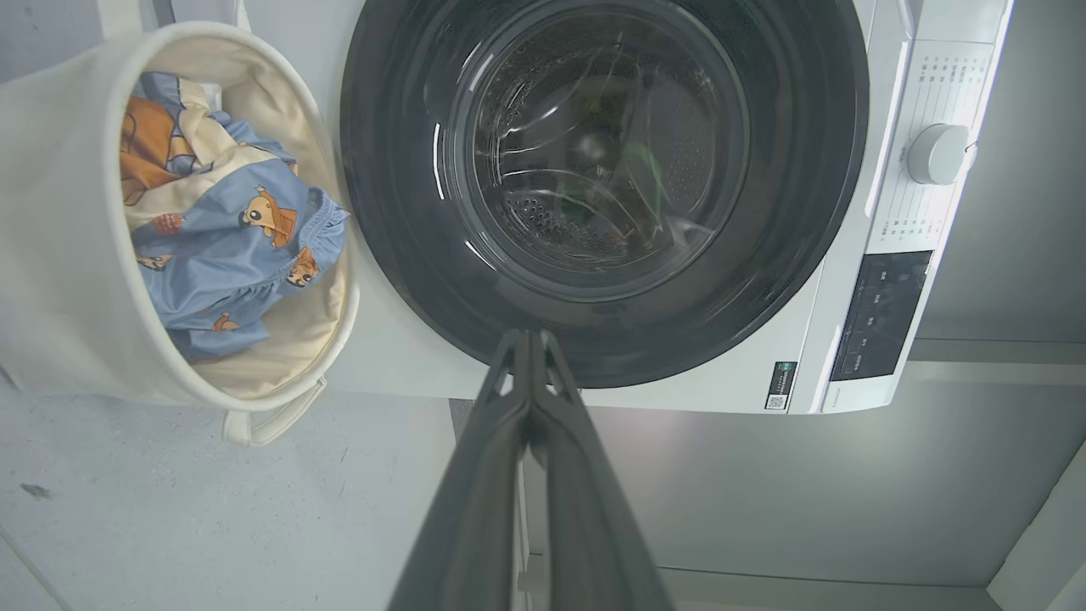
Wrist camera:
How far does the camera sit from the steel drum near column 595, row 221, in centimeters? 47 cm
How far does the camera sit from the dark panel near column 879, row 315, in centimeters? 44 cm
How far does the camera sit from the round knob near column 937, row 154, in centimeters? 37 cm
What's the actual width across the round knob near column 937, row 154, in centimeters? 5 cm
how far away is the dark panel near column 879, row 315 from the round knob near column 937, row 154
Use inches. 7 in
